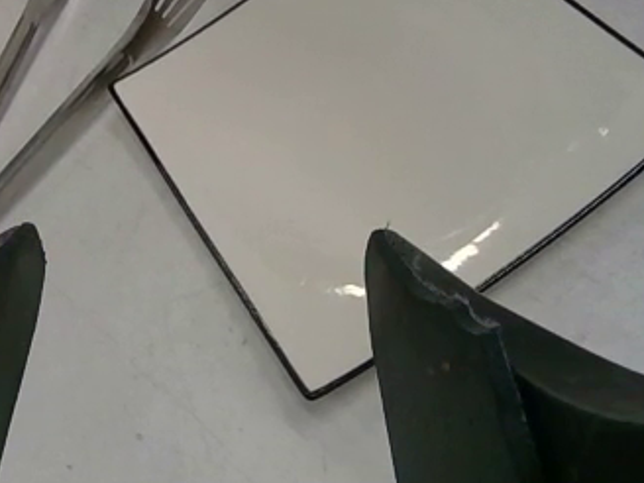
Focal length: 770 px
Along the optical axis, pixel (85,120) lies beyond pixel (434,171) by 78 mm.
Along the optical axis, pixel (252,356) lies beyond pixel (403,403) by 243 mm.
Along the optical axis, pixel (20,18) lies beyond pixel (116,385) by 91 mm.
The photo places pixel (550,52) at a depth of 375 mm.
